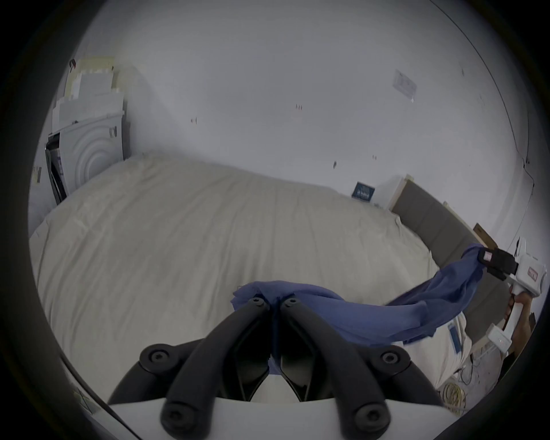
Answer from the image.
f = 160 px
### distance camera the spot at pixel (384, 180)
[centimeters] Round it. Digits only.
105

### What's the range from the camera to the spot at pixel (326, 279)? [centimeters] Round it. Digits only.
44

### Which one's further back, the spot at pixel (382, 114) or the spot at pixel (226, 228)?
spot at pixel (382, 114)

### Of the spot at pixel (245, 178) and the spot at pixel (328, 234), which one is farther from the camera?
spot at pixel (245, 178)

